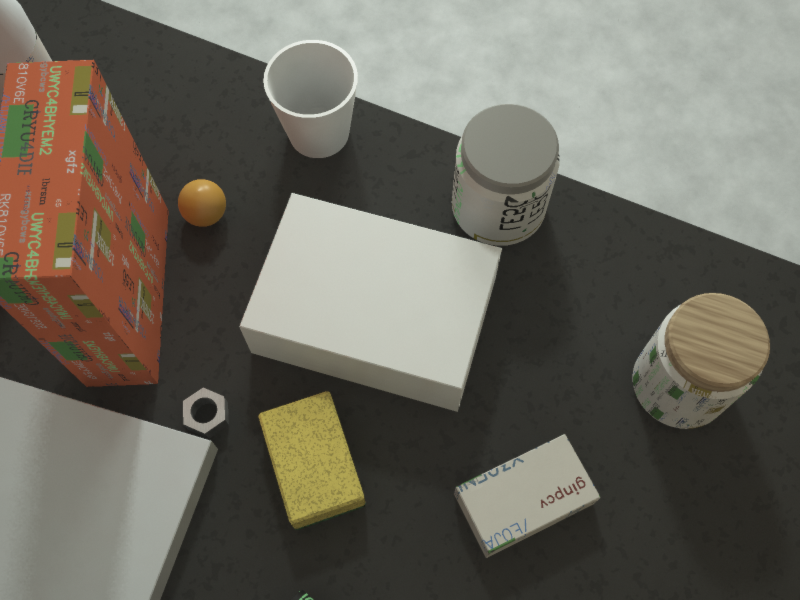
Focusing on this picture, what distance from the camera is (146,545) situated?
0.67 metres

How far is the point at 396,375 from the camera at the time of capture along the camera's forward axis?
2.267ft

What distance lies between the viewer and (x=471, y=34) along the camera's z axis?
1.71 metres

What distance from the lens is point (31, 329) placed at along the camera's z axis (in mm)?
622

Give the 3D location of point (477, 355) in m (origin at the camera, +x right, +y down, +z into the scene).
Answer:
(0.063, 0.045, 0.749)

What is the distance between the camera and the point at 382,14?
1.73 m

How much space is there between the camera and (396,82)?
166.9 cm

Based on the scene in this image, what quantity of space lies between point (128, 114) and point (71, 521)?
0.37 m

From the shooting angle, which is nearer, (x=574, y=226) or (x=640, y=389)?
(x=640, y=389)

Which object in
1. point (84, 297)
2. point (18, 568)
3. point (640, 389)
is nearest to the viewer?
point (84, 297)

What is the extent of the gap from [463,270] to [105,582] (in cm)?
34.5

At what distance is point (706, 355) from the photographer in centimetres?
63.6

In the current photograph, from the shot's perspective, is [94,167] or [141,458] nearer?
[94,167]

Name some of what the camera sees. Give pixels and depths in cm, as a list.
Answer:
- jar [504,174]: 69.8 cm
- nut [196,404]: 72.4 cm

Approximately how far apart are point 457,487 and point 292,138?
0.33 metres

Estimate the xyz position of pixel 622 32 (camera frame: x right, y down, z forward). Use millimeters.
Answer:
(411, -495, 1710)

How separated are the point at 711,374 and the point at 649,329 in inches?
5.07

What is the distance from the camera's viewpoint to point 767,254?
782 mm
